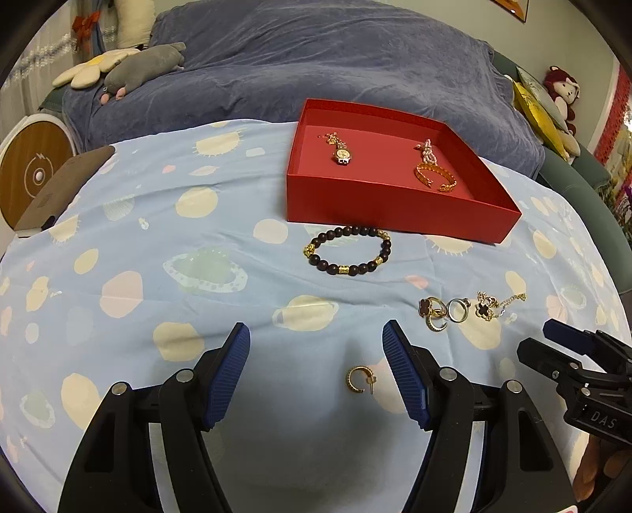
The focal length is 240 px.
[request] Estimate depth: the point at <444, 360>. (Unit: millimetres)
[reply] 148 millimetres
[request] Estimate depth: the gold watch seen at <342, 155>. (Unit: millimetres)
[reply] 277 millimetres
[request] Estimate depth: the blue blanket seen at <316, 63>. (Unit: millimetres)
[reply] 767 millimetres
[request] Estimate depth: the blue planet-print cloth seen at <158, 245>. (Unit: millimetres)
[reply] 181 millimetres
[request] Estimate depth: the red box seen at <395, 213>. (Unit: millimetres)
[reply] 200 millimetres
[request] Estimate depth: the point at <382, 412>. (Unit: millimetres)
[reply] 125 millimetres
